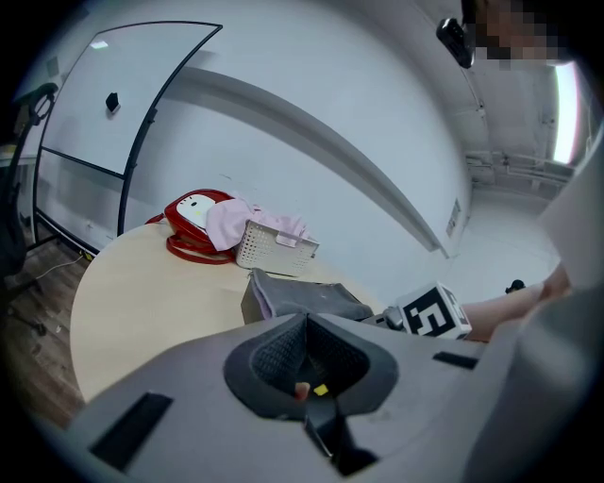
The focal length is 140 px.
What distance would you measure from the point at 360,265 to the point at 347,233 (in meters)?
0.39

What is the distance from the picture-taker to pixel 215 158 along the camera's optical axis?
0.68m

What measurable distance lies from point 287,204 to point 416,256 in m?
1.87

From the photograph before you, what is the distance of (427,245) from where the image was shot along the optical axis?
168.4 cm

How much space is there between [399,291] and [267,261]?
215.0cm

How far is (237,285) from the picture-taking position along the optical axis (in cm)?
30.9

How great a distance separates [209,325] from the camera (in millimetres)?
181

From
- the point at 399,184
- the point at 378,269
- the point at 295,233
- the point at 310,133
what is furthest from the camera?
the point at 378,269

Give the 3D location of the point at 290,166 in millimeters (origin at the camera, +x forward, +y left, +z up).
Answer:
(835, 82, 472)

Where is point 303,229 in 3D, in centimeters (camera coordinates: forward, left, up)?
(54.7, -0.1, 4.4)

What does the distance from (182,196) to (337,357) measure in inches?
19.92

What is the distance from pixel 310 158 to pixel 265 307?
3.069ft

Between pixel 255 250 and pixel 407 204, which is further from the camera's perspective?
pixel 407 204

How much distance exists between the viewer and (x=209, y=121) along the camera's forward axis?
588mm

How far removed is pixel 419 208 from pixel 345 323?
159.1 cm

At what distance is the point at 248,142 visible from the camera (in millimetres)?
710

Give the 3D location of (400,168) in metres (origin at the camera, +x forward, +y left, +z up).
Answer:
(0.940, -0.782, 0.586)

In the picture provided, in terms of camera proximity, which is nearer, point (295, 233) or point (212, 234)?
point (212, 234)

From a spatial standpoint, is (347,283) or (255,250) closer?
(255,250)

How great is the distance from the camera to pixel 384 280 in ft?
5.05

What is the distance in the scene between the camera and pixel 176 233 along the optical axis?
32.8 centimetres

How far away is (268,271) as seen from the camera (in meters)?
0.42

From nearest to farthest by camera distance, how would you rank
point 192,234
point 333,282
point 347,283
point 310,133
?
point 192,234, point 333,282, point 347,283, point 310,133
